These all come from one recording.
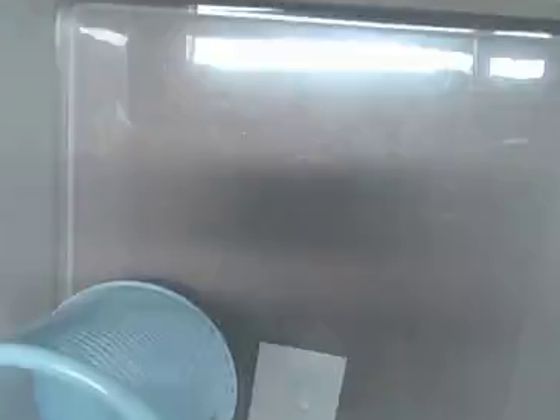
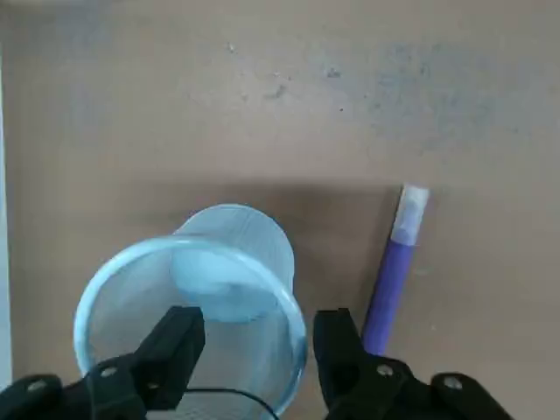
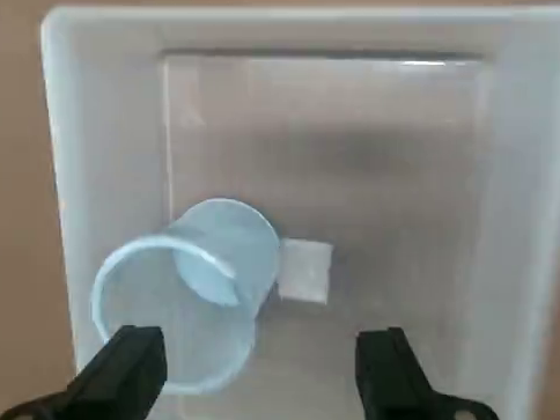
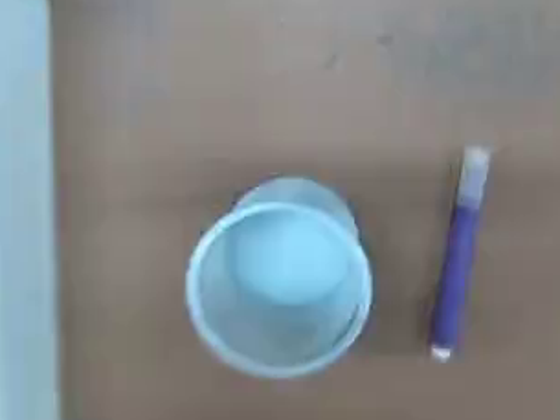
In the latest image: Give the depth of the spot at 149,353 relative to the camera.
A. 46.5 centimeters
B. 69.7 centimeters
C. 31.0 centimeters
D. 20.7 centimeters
A. 46.5 centimeters

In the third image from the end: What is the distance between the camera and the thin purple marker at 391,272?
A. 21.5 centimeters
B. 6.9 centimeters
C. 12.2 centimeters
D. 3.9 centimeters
A. 21.5 centimeters

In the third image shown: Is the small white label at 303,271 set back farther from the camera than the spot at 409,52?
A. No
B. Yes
B. Yes

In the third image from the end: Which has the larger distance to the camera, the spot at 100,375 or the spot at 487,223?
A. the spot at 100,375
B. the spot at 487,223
B. the spot at 487,223

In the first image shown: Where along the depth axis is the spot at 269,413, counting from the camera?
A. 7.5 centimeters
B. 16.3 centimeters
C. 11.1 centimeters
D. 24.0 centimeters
D. 24.0 centimeters

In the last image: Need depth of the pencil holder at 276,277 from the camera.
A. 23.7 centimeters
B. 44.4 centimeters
B. 44.4 centimeters

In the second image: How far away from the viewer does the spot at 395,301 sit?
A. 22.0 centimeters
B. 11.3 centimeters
A. 22.0 centimeters

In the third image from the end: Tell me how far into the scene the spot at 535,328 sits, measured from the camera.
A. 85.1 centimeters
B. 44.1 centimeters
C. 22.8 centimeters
C. 22.8 centimeters

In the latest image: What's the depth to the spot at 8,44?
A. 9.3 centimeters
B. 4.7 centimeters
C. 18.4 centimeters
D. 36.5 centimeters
D. 36.5 centimeters

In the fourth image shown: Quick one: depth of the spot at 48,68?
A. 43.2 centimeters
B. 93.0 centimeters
A. 43.2 centimeters

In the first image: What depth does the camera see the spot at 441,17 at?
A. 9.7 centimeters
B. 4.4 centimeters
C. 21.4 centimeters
C. 21.4 centimeters

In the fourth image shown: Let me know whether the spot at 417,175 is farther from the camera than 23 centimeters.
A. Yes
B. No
A. Yes

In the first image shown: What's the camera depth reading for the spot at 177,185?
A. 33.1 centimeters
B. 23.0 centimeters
B. 23.0 centimeters

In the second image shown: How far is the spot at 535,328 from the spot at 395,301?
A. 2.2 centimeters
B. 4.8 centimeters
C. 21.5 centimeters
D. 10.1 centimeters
D. 10.1 centimeters

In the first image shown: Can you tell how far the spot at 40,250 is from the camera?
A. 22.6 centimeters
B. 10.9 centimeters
A. 22.6 centimeters

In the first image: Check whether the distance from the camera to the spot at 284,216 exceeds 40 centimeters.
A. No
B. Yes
A. No

